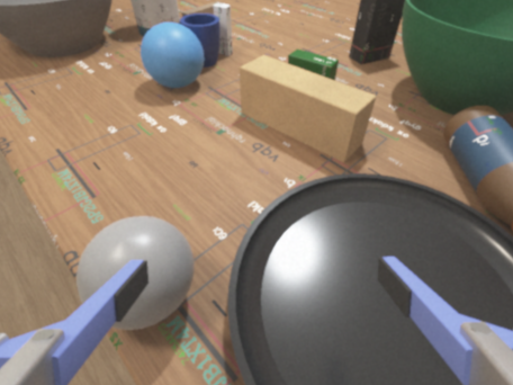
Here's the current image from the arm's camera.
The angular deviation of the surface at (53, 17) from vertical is 23°.
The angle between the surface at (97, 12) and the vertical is 26°.
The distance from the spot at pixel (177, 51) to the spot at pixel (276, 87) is 0.12 m.
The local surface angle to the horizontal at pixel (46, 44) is 56°.
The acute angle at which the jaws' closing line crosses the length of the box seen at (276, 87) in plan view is 40°.
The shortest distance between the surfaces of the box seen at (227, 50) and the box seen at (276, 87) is 0.12 m.
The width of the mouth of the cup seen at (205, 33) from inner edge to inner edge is 0.04 m.
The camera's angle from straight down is 43°.
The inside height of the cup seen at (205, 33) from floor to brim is 0.05 m.
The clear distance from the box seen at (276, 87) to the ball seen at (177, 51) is 0.06 m.
